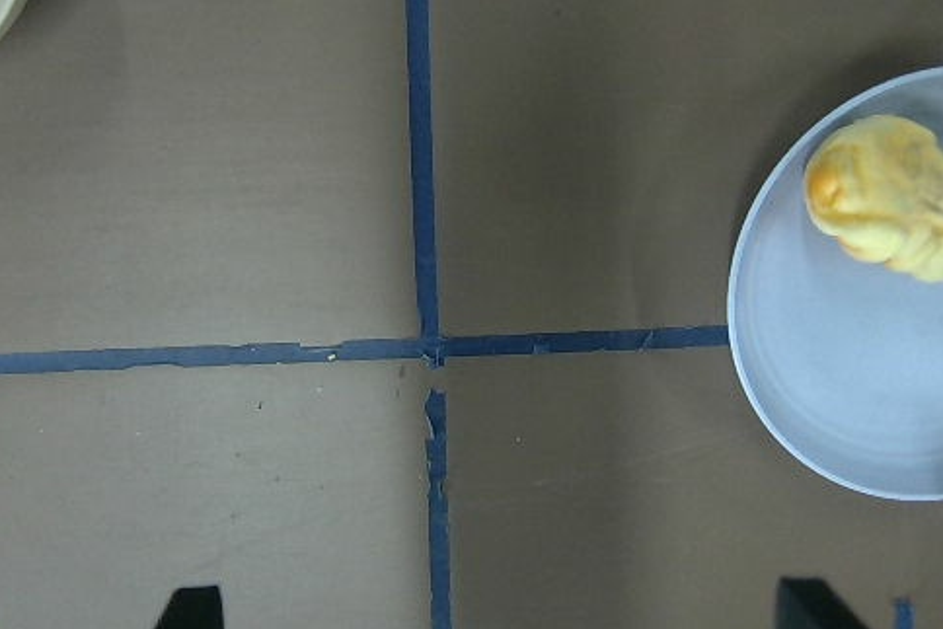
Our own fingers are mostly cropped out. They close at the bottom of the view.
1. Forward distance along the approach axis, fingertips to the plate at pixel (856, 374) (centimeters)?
Approx. 28 centimeters.
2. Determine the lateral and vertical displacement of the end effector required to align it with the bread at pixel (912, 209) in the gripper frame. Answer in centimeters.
Move the gripper 19 centimeters to the right and 6 centimeters up.
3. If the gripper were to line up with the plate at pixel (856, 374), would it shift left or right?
Right.
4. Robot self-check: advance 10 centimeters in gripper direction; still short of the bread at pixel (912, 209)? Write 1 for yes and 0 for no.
1
